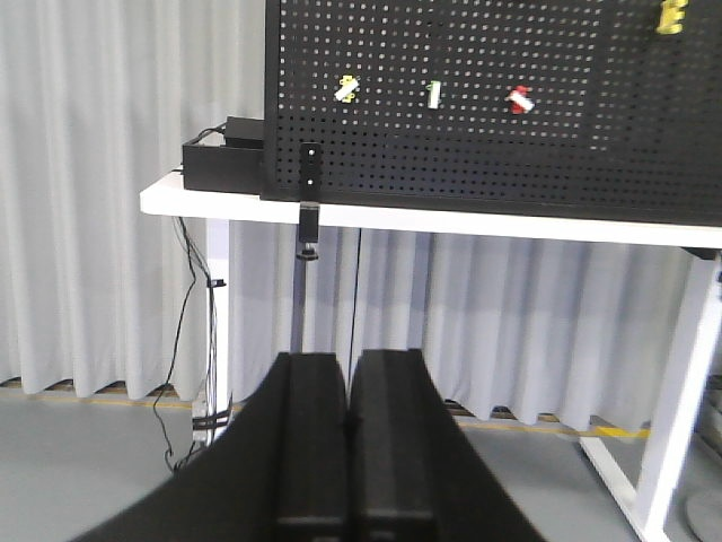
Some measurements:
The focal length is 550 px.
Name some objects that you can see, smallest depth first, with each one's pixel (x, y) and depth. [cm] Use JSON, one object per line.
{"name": "white plastic object", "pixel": [352, 84], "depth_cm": 79.6}
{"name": "white plastic object", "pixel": [434, 88], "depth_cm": 79.7}
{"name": "yellow plastic object", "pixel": [346, 81], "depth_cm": 80.0}
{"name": "white plastic object", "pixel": [525, 103], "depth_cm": 80.8}
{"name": "red and white object", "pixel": [521, 103], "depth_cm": 80.9}
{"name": "black perforated pegboard", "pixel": [553, 107], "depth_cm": 82.9}
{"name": "black box", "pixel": [236, 166], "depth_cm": 87.6}
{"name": "gray curtain", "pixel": [99, 101], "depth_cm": 150.7}

